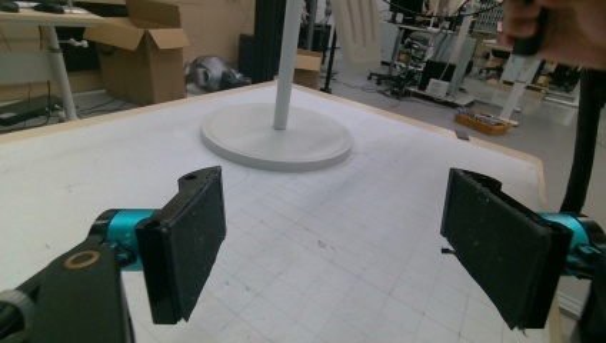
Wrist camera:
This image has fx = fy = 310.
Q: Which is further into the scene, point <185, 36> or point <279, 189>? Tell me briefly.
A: Point <185, 36> is further.
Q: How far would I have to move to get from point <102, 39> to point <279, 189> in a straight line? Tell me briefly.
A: ~2.33m
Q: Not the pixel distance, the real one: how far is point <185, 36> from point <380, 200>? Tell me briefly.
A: Somewhere around 2.20m.
